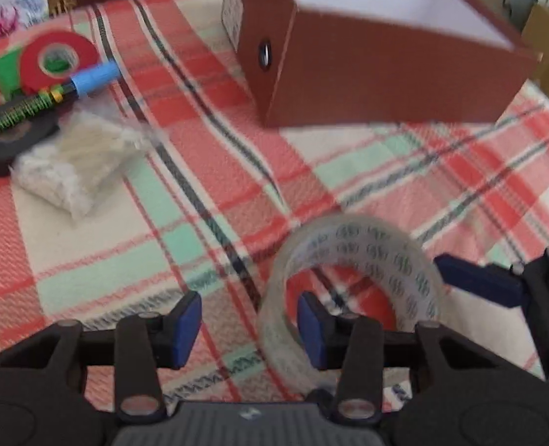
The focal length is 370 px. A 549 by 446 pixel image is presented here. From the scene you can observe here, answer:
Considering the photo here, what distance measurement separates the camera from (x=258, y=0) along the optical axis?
22.9 cm

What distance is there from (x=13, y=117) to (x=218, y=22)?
0.229m

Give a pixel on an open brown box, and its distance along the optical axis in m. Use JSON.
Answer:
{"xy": [381, 80], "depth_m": 0.241}

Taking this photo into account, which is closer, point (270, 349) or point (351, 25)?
point (270, 349)

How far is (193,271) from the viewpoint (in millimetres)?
189

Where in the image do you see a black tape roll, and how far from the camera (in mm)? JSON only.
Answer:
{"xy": [12, 141], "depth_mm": 195}

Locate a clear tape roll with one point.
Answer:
(356,262)

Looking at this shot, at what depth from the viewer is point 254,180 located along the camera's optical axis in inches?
9.00

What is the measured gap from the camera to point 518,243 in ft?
0.760

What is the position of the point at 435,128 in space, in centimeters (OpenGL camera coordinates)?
(14.8, 8.5, -30.6)

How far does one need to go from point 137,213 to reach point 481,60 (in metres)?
0.282

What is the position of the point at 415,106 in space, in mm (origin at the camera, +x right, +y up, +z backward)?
(119, 96, -279)

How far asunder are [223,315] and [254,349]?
0.91 inches

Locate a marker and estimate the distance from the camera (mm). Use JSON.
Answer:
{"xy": [36, 107], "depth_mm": 208}

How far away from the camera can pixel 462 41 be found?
0.219m

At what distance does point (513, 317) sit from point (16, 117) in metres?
0.362

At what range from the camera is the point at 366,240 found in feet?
0.610

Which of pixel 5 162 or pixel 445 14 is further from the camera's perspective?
pixel 445 14

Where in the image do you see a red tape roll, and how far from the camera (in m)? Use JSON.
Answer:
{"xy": [58, 58], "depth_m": 0.241}

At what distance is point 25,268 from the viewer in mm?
167

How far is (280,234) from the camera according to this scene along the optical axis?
20.9 cm

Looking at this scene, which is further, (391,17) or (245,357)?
(391,17)
